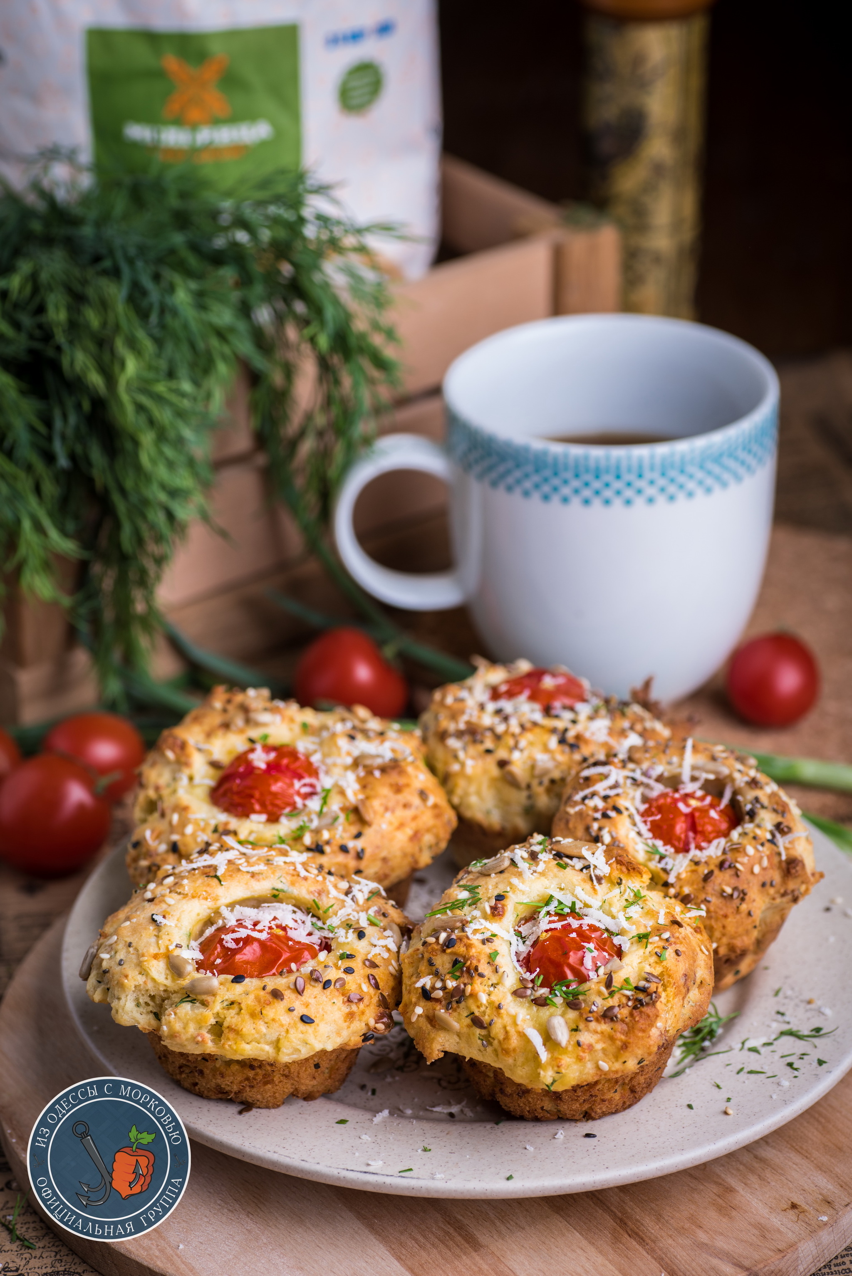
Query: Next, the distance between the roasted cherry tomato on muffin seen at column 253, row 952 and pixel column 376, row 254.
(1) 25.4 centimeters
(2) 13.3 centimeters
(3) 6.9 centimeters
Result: 1
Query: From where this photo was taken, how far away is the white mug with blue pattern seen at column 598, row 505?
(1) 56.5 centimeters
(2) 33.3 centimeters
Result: 1
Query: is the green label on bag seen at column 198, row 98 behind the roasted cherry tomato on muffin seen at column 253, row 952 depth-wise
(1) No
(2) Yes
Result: 2
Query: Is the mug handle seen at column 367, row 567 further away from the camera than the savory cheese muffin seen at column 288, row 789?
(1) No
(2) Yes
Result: 2
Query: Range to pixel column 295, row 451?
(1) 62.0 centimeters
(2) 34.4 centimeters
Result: 1
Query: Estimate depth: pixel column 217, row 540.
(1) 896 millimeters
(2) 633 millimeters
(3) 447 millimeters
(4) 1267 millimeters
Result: 2
